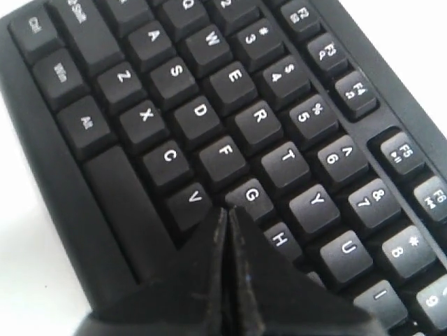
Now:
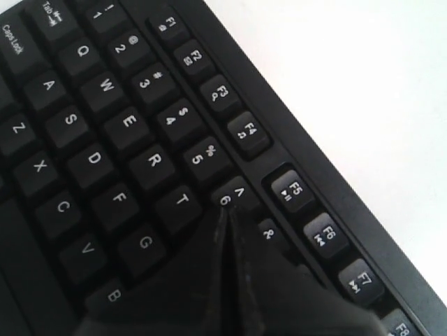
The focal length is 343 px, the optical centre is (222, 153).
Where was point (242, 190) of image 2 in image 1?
[349, 149]
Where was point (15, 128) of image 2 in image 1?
[120, 76]
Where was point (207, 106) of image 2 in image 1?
[313, 65]
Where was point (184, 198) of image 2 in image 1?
[290, 154]
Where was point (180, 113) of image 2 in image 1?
[286, 69]
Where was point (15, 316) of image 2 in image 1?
[121, 258]
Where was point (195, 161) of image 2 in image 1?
[302, 118]
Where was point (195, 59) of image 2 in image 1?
[302, 16]
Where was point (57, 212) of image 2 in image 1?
[164, 160]
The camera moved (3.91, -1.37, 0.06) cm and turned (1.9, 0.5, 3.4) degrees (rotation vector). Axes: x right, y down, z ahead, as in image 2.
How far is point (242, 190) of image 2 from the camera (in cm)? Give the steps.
In image 1: (349, 149)
Lens distortion: small
With the camera's turn undone = (349, 149) rotated by (-1.9, -0.5, -3.4) degrees = (345, 153)
Shift in x = 345 - 242 = 103 px
Pixels from centre = 345 - 222 = 123 px
Depth = (focal length · move right - pixels from centre · move ahead) / shift = (343 · 3.91 - 123 · 0.06) / 103 = (1341.13 - 7.38) / 103 = 1333.75 / 103 = 12.9 cm
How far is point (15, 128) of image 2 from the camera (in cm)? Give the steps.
In image 1: (120, 76)
Lens distortion: small
With the camera's turn undone = (120, 76) rotated by (-1.9, -0.5, -3.4) degrees = (113, 94)
Shift in x = 113 - 15 = 98 px
Pixels from centre = 113 - 222 = -109 px
Depth = (focal length · move right - pixels from centre · move ahead) / shift = (343 · 3.91 - (-109) · 0.06) / 98 = (1341.13 - (-6.54)) / 98 = 1347.67 / 98 = 13.8 cm
